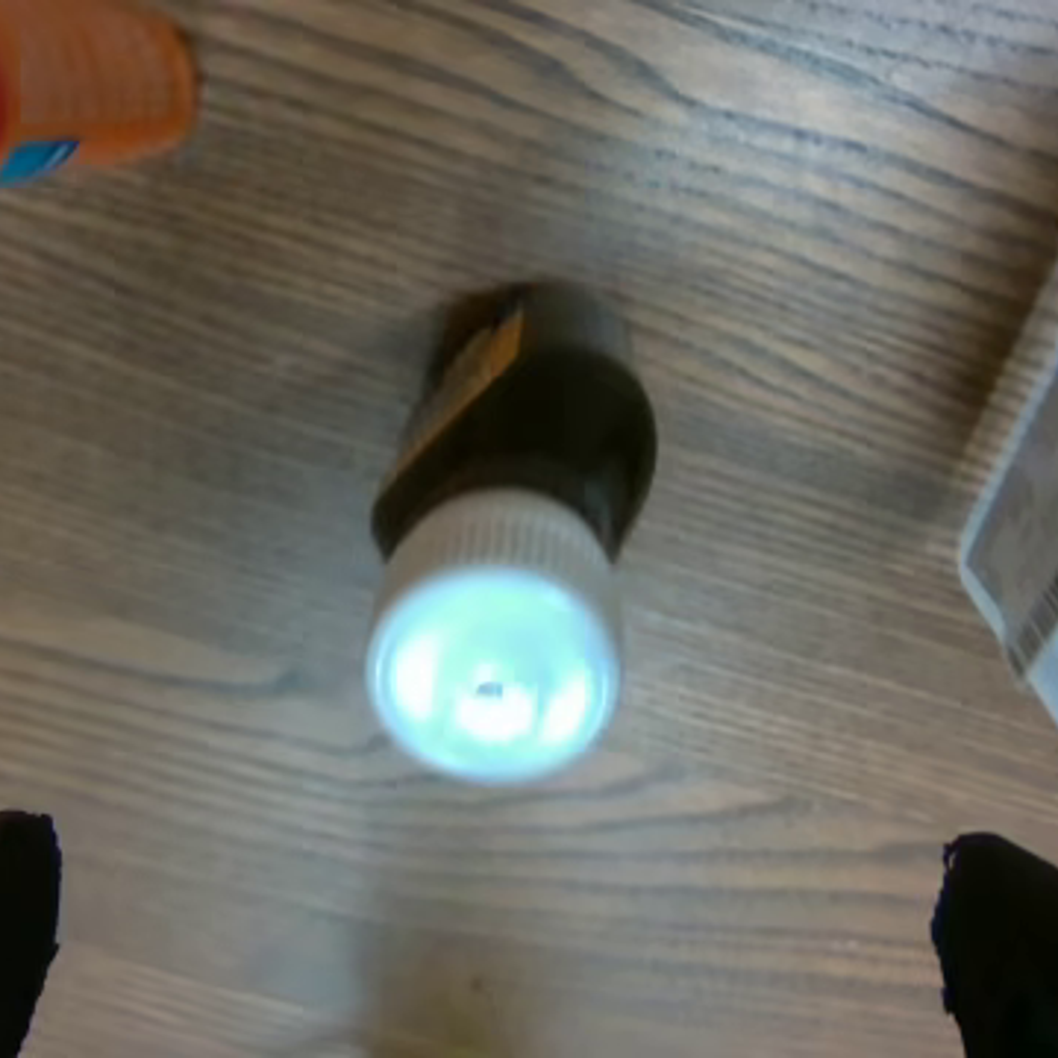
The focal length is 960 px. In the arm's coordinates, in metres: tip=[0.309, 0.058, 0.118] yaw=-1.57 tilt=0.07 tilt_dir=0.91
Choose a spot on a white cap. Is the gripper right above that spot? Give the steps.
White cap: at (495, 650)
Going straight down, the gripper lands at: (495, 769)
Error right in the image ~ 0.000 m
Error up in the image ~ 0.017 m
Image right, in the arm's axes = (cos(yaw), sin(yaw)) = (cos(-1.57), sin(-1.57)) = (0.001, -1.000)
Image up, in the arm's axes = (-sin(yaw), cos(yaw)) = (1.000, 0.001)
Move = error right * image right + error up * image up = 0.000 * (0.001, -1.000) + 0.017 * (1.000, 0.001) = (0.017, 0.000) m
Target = tip + move = (0.309, 0.058) + (0.017, 0.000) = (0.326, 0.058) m
Distance to move = sqrt(0.017**2 + 0.000**2) = 0.017 m
Lined up (within 0.02 m)? 0.017 < 0.02, so yes
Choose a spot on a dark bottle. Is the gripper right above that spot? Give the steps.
Dark bottle: at (512, 495)
Going straight down, the gripper lands at: (495, 769)
Error right in the image ~ 0.001 m
Error up in the image ~ 0.029 m
Image right, in the arm's axes = (cos(yaw), sin(yaw)) = (cos(-1.57), sin(-1.57)) = (0.001, -1.000)
Image up, in the arm's axes = (-sin(yaw), cos(yaw)) = (1.000, 0.001)
Move = error right * image right + error up * image up = 0.001 * (0.001, -1.000) + 0.029 * (1.000, 0.001) = (0.029, -0.001) m
Target = tip + move = (0.309, 0.058) + (0.029, -0.001) = (0.338, 0.057) m
Distance to move = sqrt(0.029**2 + (-0.001)**2) = 0.029 m
Lined up (within 0.02 m)? 0.029 >= 0.02, so no
